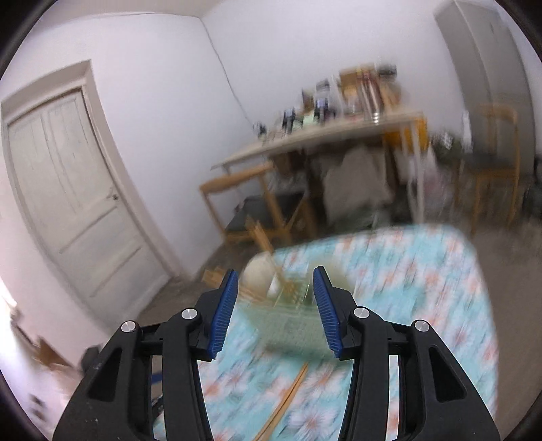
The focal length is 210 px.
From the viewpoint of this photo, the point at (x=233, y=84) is 2.13 metres away.
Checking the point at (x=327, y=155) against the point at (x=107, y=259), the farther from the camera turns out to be the point at (x=327, y=155).
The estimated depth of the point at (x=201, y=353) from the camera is 0.06 metres.
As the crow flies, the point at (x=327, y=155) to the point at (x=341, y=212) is 0.58 metres.
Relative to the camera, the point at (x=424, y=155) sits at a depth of 1.35 metres.
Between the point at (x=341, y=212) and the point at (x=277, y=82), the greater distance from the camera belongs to the point at (x=277, y=82).
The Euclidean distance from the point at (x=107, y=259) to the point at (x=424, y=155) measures 2.66 metres.
